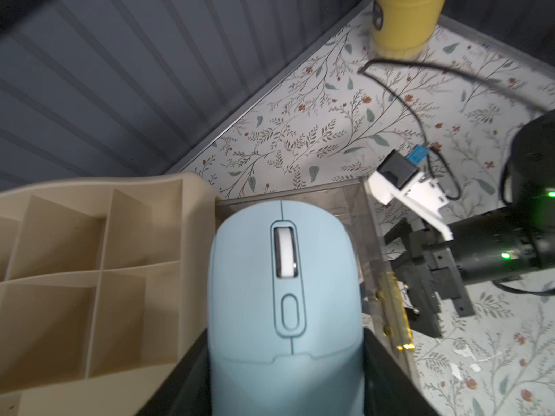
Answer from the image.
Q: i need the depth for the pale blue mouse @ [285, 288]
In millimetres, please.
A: About 74 millimetres from the camera.
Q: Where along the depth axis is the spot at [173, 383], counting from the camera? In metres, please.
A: The depth is 0.068 metres.
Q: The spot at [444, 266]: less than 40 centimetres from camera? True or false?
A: True.
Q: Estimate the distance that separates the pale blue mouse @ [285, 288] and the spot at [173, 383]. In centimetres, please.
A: approx 4.0 centimetres
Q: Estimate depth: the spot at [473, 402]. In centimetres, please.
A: Its depth is about 27.6 centimetres.
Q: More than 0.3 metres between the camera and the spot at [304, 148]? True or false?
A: True.
